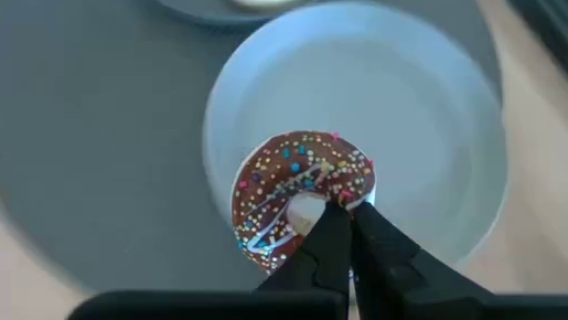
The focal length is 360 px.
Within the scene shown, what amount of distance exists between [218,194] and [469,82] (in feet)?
0.613

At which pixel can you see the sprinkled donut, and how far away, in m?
(302, 198), 0.111 m

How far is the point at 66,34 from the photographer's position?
25.5 centimetres

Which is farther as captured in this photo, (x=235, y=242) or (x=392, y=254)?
(x=235, y=242)

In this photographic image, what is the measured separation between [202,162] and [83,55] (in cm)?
11.1

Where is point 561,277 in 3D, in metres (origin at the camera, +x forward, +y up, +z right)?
(0.222, -0.079, 0.186)

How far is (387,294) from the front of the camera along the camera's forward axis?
66 millimetres

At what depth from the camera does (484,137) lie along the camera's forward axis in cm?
23.2

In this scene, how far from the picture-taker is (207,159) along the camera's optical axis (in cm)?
22.6

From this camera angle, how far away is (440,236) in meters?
0.216

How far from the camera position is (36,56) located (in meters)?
0.249

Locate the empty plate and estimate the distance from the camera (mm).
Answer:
(442,136), 242 mm

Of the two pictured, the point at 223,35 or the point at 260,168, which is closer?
the point at 260,168

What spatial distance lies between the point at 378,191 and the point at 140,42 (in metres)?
0.192

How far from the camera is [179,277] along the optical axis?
8.27 inches

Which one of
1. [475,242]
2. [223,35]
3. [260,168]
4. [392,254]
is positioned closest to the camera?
[392,254]

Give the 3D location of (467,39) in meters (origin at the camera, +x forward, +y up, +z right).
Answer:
(0.274, 0.096, 0.145)

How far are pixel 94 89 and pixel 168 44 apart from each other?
5.7cm

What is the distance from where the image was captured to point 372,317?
7.7 cm
